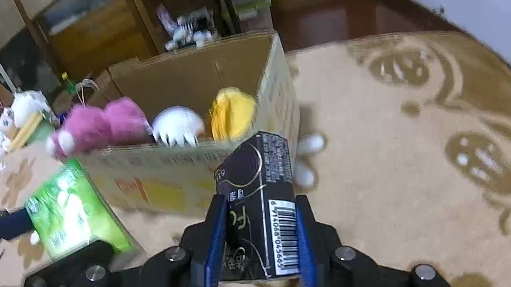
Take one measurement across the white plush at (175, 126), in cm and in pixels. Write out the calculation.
Physical span ≈ 5.7 cm
Opposite edges: (151, 127), (204, 125)
Span in the image = √((204 - 151)² + (127 - 125)²) = 53 px
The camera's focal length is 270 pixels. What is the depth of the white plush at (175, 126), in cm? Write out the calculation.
Distance from the camera = focal length · physical span / span in the image = 270 · 5.7 / 53 = 29.0 cm
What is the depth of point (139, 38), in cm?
131.5
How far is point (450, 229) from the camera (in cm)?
17.2
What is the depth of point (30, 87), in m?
1.417
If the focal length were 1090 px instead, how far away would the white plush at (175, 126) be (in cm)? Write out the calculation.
Distance from the camera = focal length · physical span / span in the image = 1090 · 5.7 / 53 = 117.2 cm
